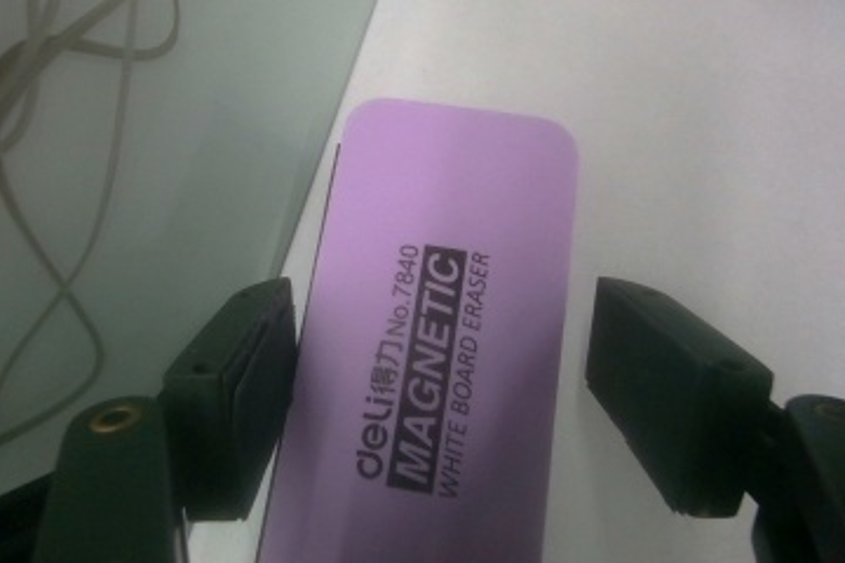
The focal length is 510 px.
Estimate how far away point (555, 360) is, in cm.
9.8
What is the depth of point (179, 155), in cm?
9.7
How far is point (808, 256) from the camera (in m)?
0.13
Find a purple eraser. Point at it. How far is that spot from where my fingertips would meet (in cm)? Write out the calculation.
Where the fingertips would meet: at (437, 315), depth: about 11.4 cm
Purple eraser: at (414, 475), depth: about 9.3 cm
Ahead = object depth - fingertip depth = 9.3 - 11.4 = -2.1 cm
Right of the fingertips: about -0.6 cm
Down from the fingertips: about 2.8 cm
Straight-line distance = sqrt(ahead^2 + right^2 + down^2) = sqrt((-2.1)^2 + (-0.6)^2 + 2.8^2) = 3.6 cm
